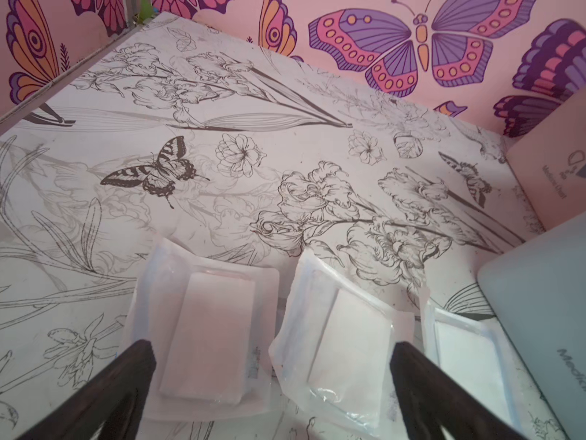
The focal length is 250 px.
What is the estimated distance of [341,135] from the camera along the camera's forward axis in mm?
343

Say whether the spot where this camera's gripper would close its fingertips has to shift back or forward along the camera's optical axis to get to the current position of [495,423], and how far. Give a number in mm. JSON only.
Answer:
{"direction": "back", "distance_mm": 33}

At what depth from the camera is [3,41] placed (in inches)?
9.24

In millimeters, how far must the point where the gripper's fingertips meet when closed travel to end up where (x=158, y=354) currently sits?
97

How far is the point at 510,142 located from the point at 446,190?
0.815 feet

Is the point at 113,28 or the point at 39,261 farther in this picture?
the point at 113,28

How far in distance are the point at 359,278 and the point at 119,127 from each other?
0.278m

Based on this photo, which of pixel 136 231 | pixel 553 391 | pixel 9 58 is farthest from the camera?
pixel 9 58

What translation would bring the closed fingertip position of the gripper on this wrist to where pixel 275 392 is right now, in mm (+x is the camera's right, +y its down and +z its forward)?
(-5, 57, 68)

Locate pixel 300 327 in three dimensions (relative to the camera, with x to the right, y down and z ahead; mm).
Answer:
(5, 72, 179)

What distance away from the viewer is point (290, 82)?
0.378 meters

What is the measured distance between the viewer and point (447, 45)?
0.415m

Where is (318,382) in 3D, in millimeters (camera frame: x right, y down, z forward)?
(16, 104, 172)

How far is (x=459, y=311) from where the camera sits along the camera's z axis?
24.7cm

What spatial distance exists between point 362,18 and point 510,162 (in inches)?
12.71

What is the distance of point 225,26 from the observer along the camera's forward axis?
427 millimetres

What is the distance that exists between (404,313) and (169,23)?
49.9 cm

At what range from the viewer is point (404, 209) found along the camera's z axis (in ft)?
0.983

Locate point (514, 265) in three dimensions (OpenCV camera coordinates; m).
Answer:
(0.200, 0.039, 0.242)

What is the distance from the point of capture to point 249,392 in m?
0.159

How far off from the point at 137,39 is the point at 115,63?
0.067m

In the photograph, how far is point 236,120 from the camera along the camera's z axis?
298mm

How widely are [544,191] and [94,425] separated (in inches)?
20.04

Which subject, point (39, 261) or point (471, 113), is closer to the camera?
point (39, 261)

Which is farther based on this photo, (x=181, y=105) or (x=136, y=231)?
(x=181, y=105)

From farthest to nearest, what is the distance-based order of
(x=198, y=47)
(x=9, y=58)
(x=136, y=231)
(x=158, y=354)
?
(x=198, y=47) → (x=9, y=58) → (x=136, y=231) → (x=158, y=354)

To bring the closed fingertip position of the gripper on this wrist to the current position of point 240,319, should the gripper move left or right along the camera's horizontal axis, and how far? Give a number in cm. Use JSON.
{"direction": "left", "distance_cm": 3.2}
